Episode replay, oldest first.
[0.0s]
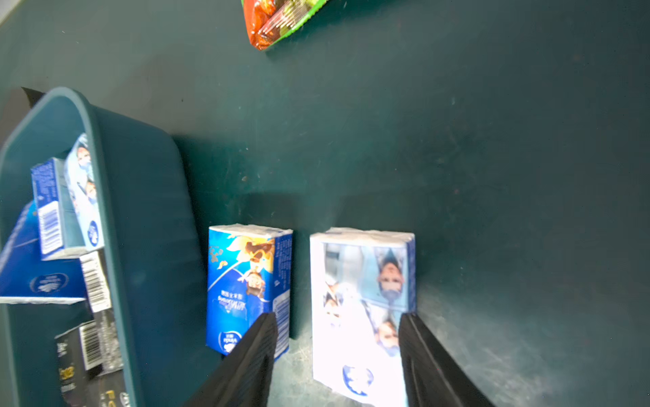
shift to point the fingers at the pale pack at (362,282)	Right: 0.6in and up: 0.3in.
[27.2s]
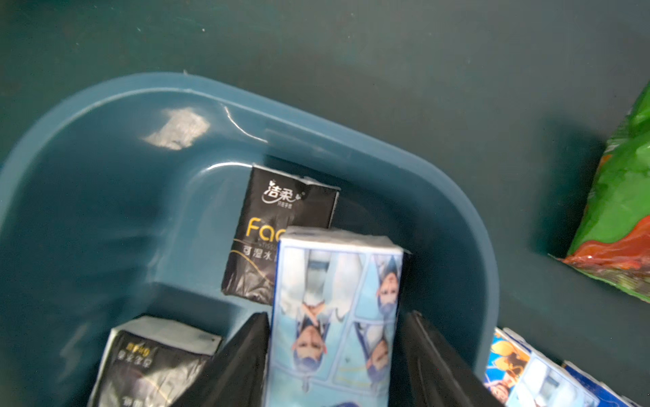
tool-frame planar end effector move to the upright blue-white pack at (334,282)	Right: 0.1in and up: 1.1in.
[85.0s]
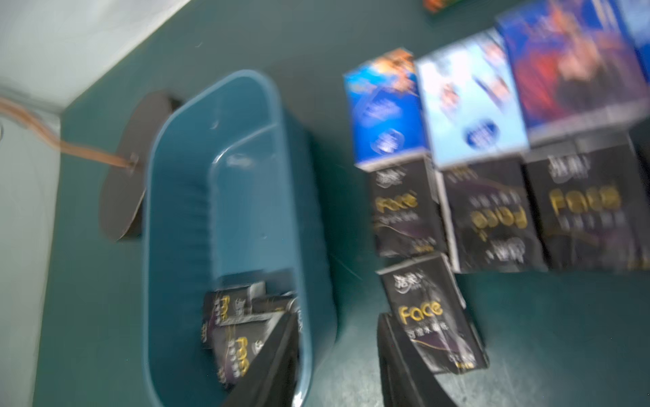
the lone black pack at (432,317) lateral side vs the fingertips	Right.
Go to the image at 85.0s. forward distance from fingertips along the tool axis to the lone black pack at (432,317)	1.5in.
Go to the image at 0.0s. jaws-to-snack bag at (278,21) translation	Left: 1.4in, up: 4.7in and forward: 4.8in.
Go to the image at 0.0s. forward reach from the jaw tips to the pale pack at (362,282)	0.7in.
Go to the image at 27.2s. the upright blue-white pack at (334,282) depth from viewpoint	3.1in.
